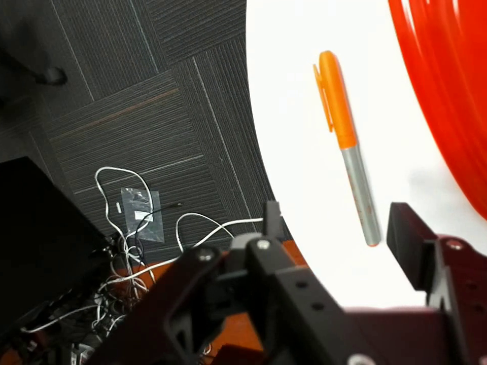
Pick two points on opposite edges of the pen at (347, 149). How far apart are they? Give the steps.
Actual size ~ 14.4 cm
Endpoints: (322, 51), (372, 246)
Size in pixels = sqrt((372 - 322)**2 + (246 - 51)**2) = 201 px
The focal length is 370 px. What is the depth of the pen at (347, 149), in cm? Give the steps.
Depth = focal length * actual size / size in pixels = 370 * 14.4 / 201 = 26.5 cm
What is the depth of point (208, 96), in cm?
107.8
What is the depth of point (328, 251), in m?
0.30
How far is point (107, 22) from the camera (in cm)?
111.3
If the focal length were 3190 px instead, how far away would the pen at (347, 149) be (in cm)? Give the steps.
Depth = focal length * actual size / size in pixels = 3190 * 14.4 / 201 = 228.5 cm
